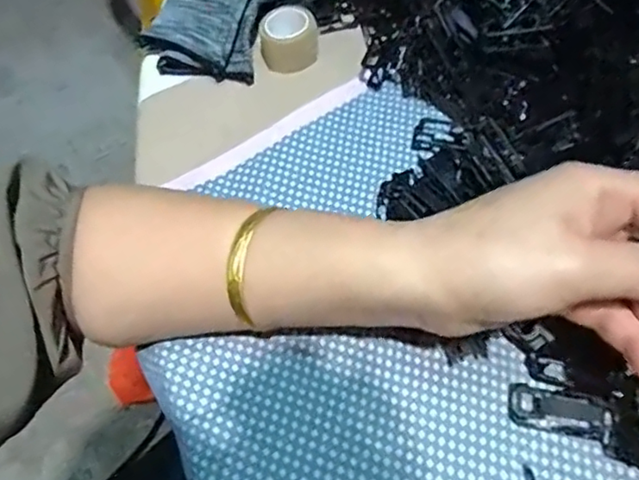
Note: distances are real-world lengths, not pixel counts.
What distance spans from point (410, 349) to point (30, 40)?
174.0 centimetres

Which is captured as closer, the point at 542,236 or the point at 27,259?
the point at 542,236

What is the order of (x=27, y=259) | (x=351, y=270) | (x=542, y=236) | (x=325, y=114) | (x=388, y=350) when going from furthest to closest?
1. (x=325, y=114)
2. (x=388, y=350)
3. (x=27, y=259)
4. (x=351, y=270)
5. (x=542, y=236)

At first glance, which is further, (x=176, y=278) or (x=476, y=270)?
(x=176, y=278)

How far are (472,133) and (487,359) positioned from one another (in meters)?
0.13

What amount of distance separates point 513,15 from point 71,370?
0.31 metres

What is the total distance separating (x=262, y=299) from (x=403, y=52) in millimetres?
212

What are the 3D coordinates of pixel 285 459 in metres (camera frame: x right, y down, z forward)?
(-0.016, 0.099, 0.269)

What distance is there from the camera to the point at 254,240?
247 mm

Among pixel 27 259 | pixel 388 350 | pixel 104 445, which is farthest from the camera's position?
pixel 104 445

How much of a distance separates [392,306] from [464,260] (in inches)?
1.36

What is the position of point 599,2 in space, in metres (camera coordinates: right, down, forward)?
(0.161, -0.137, 0.345)

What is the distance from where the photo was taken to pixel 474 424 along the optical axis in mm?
276

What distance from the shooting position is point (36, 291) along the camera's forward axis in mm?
255

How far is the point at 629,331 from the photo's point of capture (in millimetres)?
228

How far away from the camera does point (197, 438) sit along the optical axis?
0.906ft

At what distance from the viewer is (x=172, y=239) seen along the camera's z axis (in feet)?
0.88

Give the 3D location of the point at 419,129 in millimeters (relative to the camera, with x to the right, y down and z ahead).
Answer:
(61, -68, 365)

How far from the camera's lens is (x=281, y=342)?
0.30 metres

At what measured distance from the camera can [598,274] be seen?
20.2 centimetres

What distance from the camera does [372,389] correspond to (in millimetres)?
285

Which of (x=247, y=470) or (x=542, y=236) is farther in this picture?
(x=247, y=470)

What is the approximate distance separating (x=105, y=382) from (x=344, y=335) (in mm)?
903
